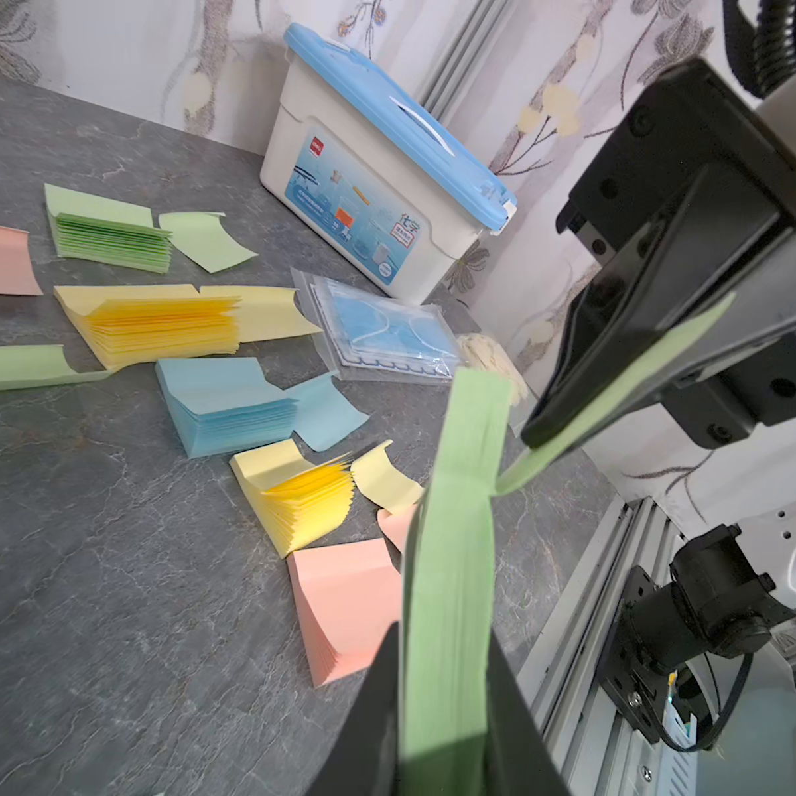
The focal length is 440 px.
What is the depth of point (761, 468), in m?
0.68
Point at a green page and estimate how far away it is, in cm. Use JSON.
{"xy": [438, 769], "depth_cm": 6.4}
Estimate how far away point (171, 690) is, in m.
0.22
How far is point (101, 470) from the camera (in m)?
0.26
